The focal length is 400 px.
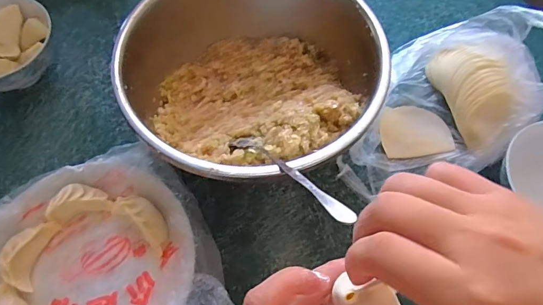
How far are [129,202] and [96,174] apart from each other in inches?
1.90

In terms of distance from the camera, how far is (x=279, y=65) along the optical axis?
47.3cm

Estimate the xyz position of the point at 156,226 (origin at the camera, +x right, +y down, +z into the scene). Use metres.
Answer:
(-0.109, 0.070, 0.383)

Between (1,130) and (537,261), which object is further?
(1,130)

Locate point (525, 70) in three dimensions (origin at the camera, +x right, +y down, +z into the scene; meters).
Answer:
(0.250, -0.082, 0.402)

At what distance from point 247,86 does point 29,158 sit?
25.8cm

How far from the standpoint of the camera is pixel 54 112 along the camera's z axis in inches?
18.73

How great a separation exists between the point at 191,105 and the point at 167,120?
40mm

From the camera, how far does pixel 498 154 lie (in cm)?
40.6

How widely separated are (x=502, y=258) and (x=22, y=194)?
15.62 inches

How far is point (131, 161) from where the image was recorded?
0.401 metres

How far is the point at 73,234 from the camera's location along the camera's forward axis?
0.397 m

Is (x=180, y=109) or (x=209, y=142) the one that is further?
(x=180, y=109)

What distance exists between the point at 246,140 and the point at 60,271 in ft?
0.703

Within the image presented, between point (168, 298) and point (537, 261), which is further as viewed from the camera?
point (168, 298)

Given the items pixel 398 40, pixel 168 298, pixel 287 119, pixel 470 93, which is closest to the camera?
pixel 168 298

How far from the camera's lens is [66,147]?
1.483 feet

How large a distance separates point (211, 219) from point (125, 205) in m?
0.084

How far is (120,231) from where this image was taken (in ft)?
1.304

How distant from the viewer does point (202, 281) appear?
34.4 cm

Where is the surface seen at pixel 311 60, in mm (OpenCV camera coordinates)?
(47, -108, 469)

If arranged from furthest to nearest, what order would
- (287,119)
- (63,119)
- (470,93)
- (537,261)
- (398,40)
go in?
(398,40) → (63,119) → (470,93) → (287,119) → (537,261)

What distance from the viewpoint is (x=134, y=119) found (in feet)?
1.135
